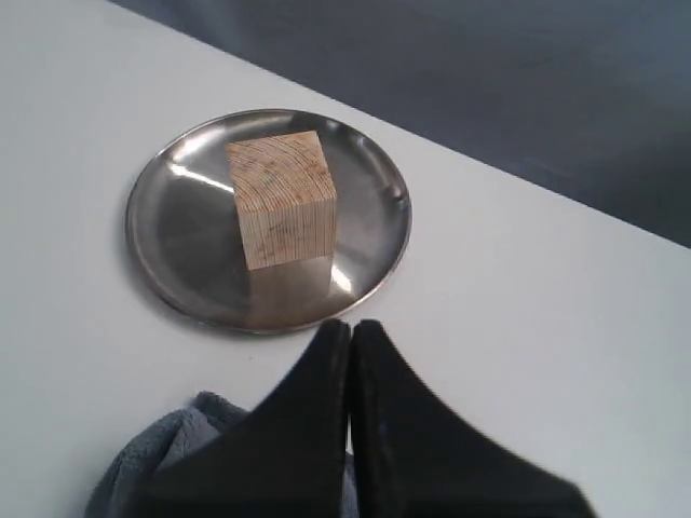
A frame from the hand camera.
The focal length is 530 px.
In the real world, how wide is the cube? Answer: approximately 78 mm
Please tell me the depth of the blue-grey towel as seen from the camera. Answer: approximately 355 mm
how long the cube is? Answer: approximately 111 mm
Estimate the distance that separates the cube located at column 282, row 180 and the blue-grey towel located at column 180, row 432. Answer: approximately 200 mm
